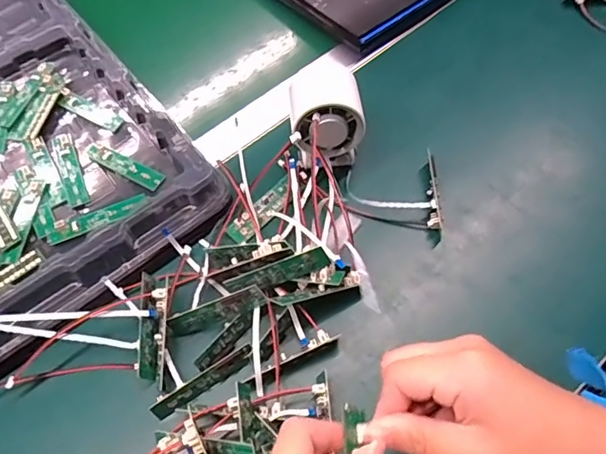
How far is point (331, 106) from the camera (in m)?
0.425
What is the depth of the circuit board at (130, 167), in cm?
46.2
